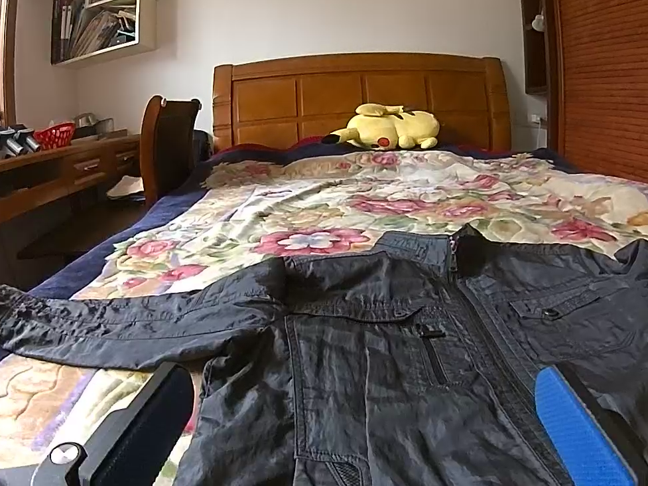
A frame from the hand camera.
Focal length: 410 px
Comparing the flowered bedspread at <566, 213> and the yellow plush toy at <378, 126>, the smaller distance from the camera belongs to the flowered bedspread.
